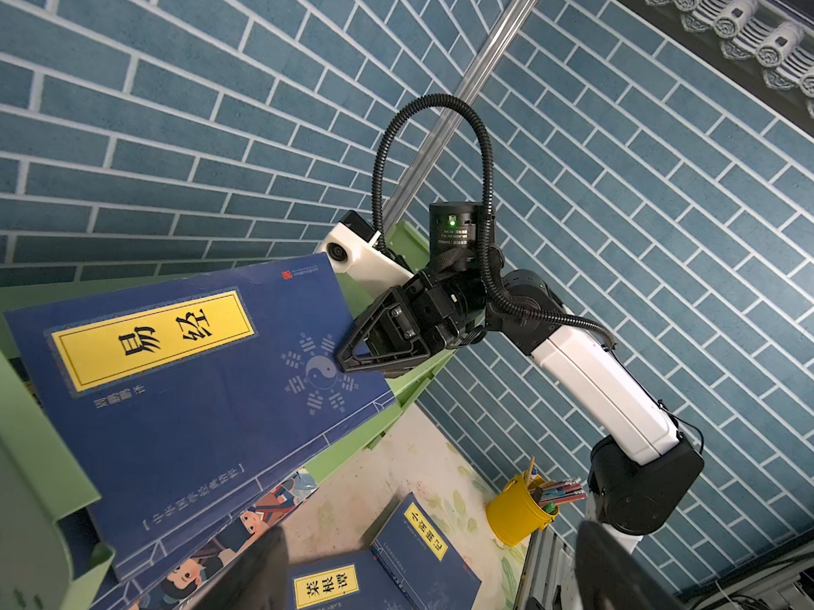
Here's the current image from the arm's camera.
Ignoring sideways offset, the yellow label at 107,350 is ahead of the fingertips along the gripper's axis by 10.8 cm.
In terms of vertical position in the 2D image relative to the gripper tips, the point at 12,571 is further down.
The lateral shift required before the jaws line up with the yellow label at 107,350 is 16.4 cm to the left.
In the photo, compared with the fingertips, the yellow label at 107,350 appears higher.
